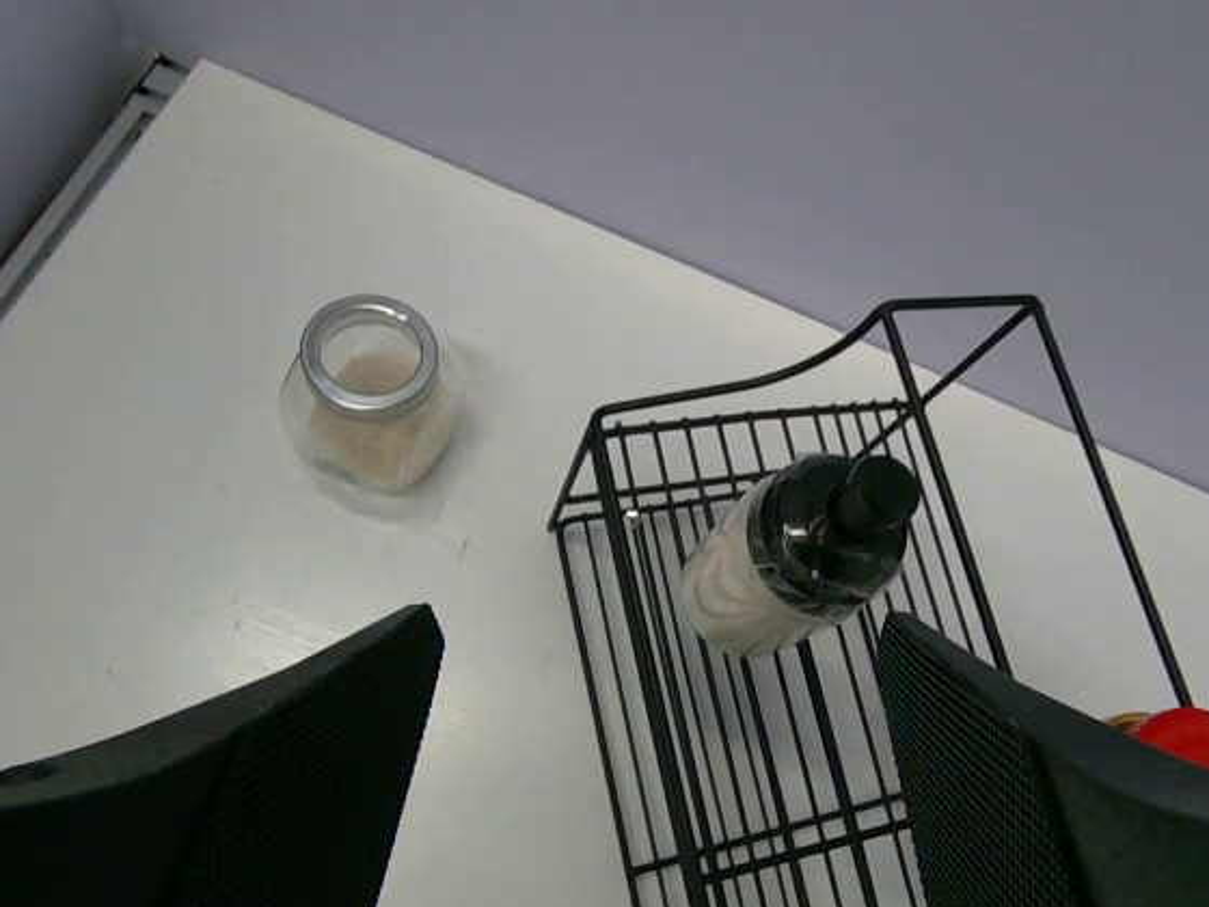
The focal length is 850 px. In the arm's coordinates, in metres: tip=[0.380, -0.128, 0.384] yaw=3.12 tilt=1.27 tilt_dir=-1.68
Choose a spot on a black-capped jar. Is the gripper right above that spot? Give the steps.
Black-capped jar: at (797, 560)
Going straight down, the gripper lands at: (506, 782)
Gap right in the picture ≈ 0.080 m
Gap up in the picture ≈ 0.060 m
Picture right, in the arm's axes = (cos(yaw), sin(yaw)) = (cos(3.12), sin(3.12)) = (-1.000, 0.022)
Picture up, in the arm's axes = (-sin(yaw), cos(yaw)) = (-0.022, -1.000)
Move = gap right × picture right + gap up × picture up = 0.080 × (-1.000, 0.022) + 0.060 × (-0.022, -1.000) = (-0.081, -0.058) m
New position = tip + move = (0.380, -0.128) + (-0.081, -0.058) = (0.299, -0.186) m
Length of the move = √((-0.081)² + (-0.058)²) = 0.100 m
Lined up (within 0.02 m)? 0.100 ≥ 0.02, so no
